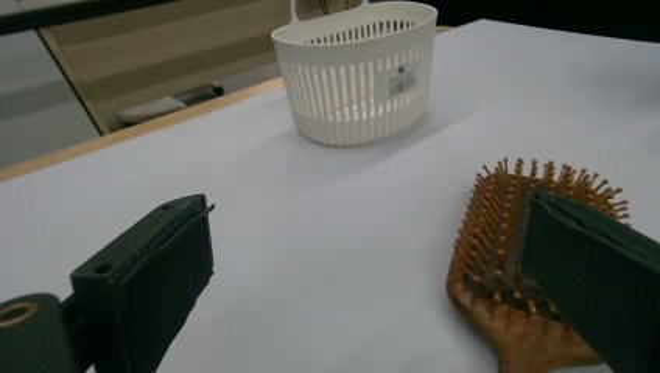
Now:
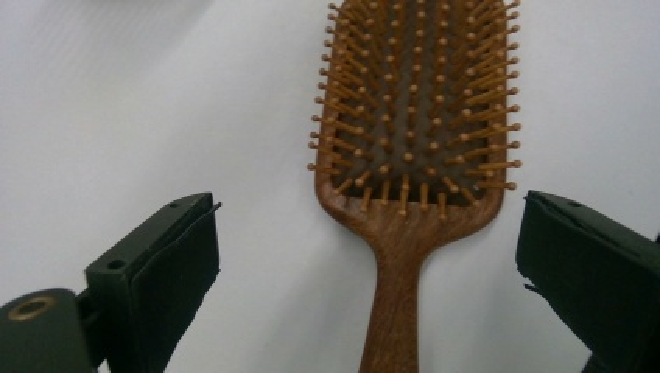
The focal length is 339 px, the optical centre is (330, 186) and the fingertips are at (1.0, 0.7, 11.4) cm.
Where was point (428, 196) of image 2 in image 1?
[553, 314]
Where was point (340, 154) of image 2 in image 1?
[475, 261]
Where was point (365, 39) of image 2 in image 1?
[506, 198]
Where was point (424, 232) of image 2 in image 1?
[549, 342]
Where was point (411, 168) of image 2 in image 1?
[537, 292]
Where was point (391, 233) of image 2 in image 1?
[516, 334]
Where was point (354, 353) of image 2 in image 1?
out of view
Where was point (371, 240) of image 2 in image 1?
[495, 335]
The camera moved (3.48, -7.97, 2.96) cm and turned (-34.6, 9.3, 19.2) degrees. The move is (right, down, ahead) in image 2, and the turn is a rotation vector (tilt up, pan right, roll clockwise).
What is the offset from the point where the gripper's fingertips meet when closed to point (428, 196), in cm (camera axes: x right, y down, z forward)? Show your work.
Match in image 1: (553, 314)
Lens distortion: small
With the camera's turn undone = (553, 314) rotated by (34.6, -9.3, -19.2) degrees = (478, 36)
Shift in y = 36 - 196 = -160 px
Pixels from centre = 36 - 186 = -150 px
Depth = (focal length * move down - pixels from centre * move ahead) / shift = (339 * (-7.97) - (-150) * 2.96) / (-160) = (-2701.83 - (-444)) / (-160) = -2257.83 / (-160) = 14.1 cm
Right of the camera = (x - centre x) * depth / focal length = (428 - 330) * 14.1 / 339 = 4.1 cm
Down from the camera = (y - centre y) * depth / focal length = (196 - 186) * 14.1 / 339 = 0.4 cm
From the fingertips = (right, down, depth) - fingertips = (4.1, 0.4, 14.1) - (1.0, 0.7, 11.4) = (3.1, -0.3, 2.7) cm
Between the fingers? no
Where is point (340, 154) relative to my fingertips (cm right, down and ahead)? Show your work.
Match in image 1: (475, 261)
Lens distortion: small
With the camera's turn undone = (475, 261) rotated by (34.6, -9.3, -19.2) degrees = (404, 7)
Shift in y = 7 - 154 = -147 px
Pixels from centre = 7 - 186 = -179 px
Depth = (focal length * move down - pixels from centre * move ahead) / shift = (339 * (-7.97) - (-179) * 2.96) / (-147) = (-2701.83 - (-529.84)) / (-147) = -2171.99 / (-147) = 14.8 cm
Right of the camera = (x - centre x) * depth / focal length = (340 - 330) * 14.8 / 339 = 0.4 cm
Down from the camera = (y - centre y) * depth / focal length = (154 - 186) * 14.8 / 339 = -1.4 cm
From the fingertips = (right, down, depth) - fingertips = (0.4, -1.4, 14.8) - (1.0, 0.7, 11.4) = (-0.6, -2.1, 3.4) cm
Between the fingers? no
